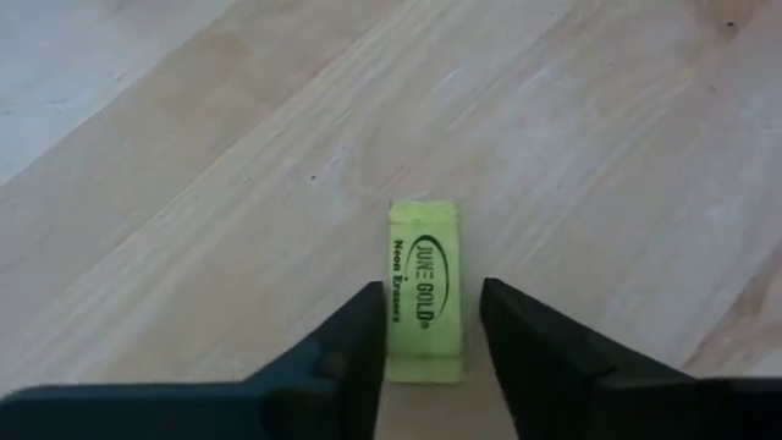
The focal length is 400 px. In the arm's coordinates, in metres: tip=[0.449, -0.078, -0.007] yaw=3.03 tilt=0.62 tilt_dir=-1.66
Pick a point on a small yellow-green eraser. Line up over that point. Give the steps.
Small yellow-green eraser: at (424, 295)
Where the gripper would land: (430, 292)
Offset right in the picture ≈ -0.003 m
Offset up in the picture ≈ -0.001 m
Picture right, in the arm's axes = (cos(yaw), sin(yaw)) = (cos(3.03), sin(3.03)) = (-0.994, 0.111)
Picture up, in the arm's axes = (-sin(yaw), cos(yaw)) = (-0.111, -0.994)
Move = offset right × picture right + offset up × picture up = -0.003 × (-0.994, 0.111) + (-0.001) × (-0.111, -0.994) = (0.003, 0.001) m
Target = tip + move = (0.449, -0.078) + (0.003, 0.001) = (0.452, -0.077) m
Length of the move = √(0.003² + 0.001²) = 0.003 m
Lined up before the move (within 0.02 m)? 0.003 < 0.02, so yes
